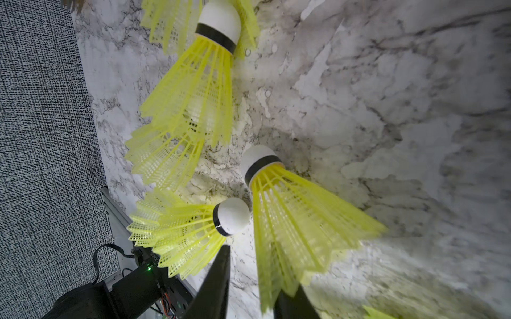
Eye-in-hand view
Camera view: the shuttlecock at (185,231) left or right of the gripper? Left
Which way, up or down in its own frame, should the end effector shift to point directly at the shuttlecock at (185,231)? Down
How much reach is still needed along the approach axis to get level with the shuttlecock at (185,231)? Around 0.044 metres
